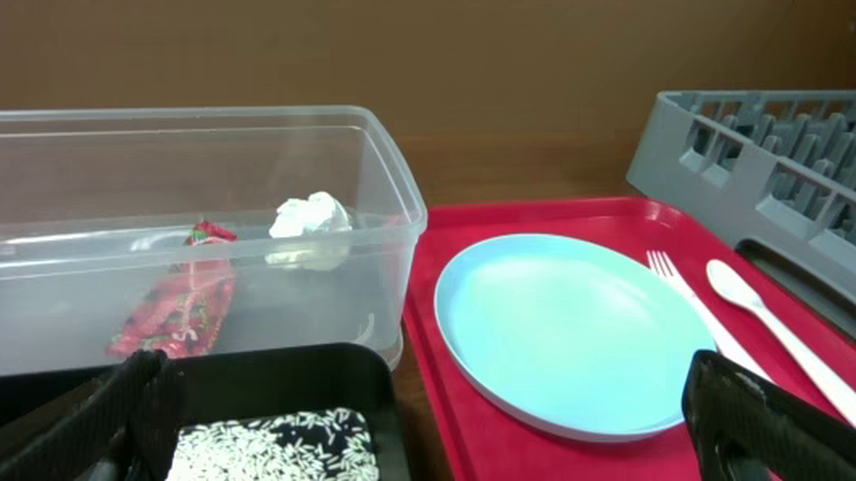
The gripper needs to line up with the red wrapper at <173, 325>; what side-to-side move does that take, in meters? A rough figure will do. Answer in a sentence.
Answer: Measured sideways from the fingers, the position of the red wrapper at <173, 325> is 0.13 m left.
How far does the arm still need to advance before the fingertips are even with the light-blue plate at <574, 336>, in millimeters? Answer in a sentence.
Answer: To be level with the light-blue plate at <574, 336>, the gripper must still advance 204 mm.
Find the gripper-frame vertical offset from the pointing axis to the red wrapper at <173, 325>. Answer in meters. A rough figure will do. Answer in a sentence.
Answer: For the arm to point straight at the red wrapper at <173, 325>, its up/down shift in the end effector's frame is 0.10 m down.
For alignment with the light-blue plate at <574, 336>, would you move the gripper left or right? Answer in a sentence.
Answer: Measured against the claw, the light-blue plate at <574, 336> lies right.
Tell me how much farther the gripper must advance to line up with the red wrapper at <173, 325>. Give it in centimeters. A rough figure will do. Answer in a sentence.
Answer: Ignoring sideways offset, the red wrapper at <173, 325> is ahead of the fingertips along the tool axis by 13 cm.
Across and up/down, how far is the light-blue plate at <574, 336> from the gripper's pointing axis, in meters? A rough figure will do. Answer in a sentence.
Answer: The sideways and vertical offset from the gripper's axis to the light-blue plate at <574, 336> is 0.09 m right and 0.17 m down.
